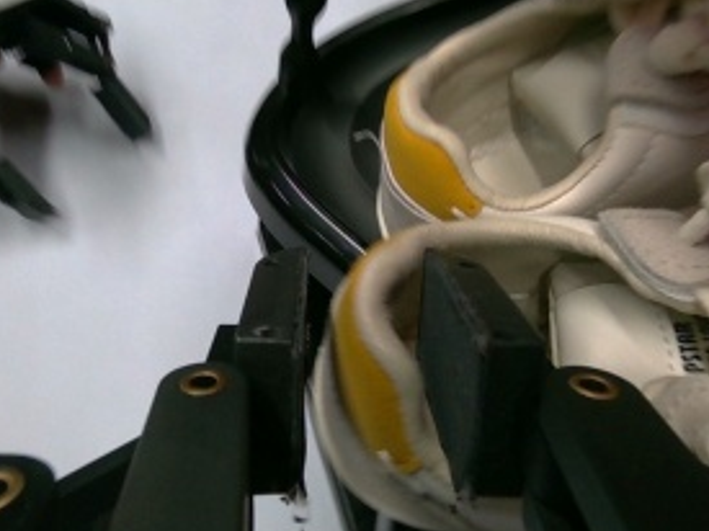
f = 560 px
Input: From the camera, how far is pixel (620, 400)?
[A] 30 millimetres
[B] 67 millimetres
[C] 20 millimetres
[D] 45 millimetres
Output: B
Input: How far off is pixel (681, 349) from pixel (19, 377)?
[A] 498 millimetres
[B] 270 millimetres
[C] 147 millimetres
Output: B
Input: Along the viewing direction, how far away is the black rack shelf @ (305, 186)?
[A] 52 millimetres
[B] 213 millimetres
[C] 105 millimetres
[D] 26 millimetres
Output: B
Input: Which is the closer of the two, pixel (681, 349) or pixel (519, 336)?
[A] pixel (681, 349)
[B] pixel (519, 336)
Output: B
